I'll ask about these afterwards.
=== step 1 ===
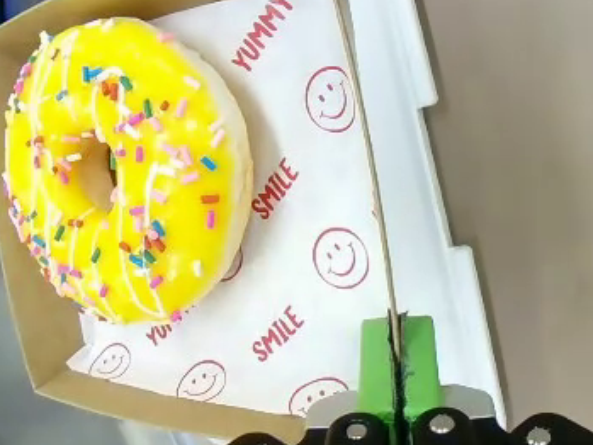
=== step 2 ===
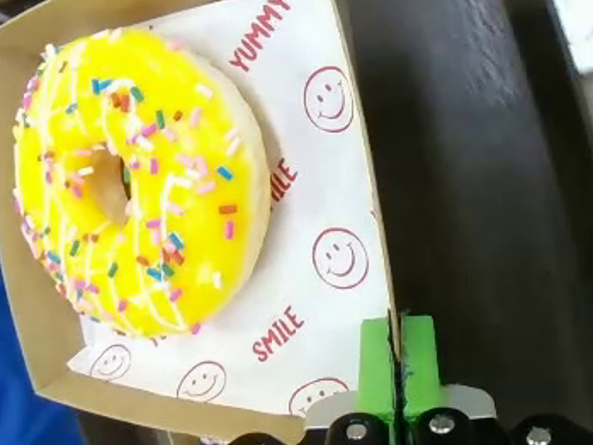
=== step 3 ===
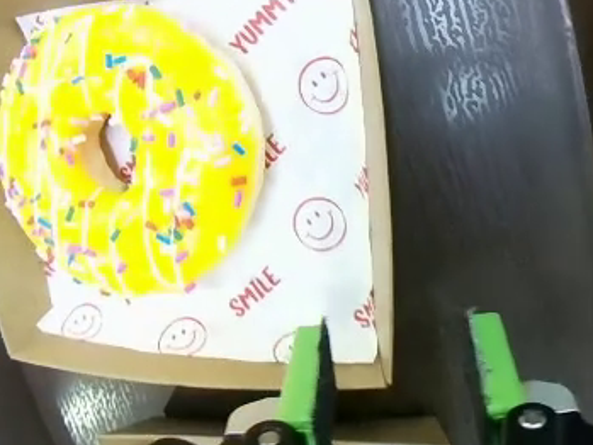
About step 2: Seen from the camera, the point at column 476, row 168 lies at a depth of 9 inches.
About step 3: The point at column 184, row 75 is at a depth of 7 inches.
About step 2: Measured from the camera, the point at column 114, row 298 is 7 inches away.
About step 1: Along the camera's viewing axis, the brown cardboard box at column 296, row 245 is 7 inches out.
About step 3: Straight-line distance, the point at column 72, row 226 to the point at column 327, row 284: 3 inches.
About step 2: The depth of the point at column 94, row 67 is 7 inches.
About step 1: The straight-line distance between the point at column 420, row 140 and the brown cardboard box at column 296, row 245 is 10 inches.
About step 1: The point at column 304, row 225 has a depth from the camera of 7 inches.
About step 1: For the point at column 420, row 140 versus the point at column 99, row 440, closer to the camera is the point at column 420, row 140.
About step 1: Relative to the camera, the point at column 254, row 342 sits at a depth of 8 inches.
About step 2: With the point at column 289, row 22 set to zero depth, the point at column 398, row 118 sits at 2 inches.
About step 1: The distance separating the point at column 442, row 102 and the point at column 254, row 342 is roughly 11 inches.
